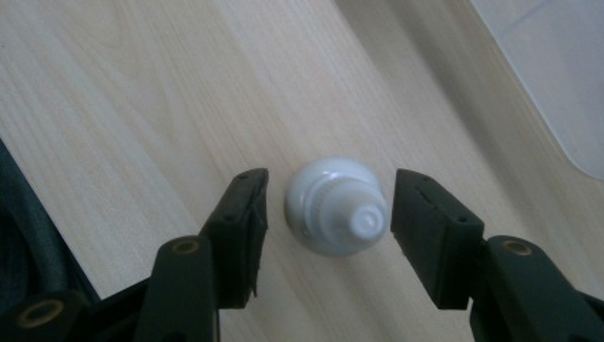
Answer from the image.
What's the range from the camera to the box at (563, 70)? Estimated at 15 cm.
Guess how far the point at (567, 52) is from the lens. About 15 cm from the camera.
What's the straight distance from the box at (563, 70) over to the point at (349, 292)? It's about 15 cm.
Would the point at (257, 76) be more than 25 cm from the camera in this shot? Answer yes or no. no
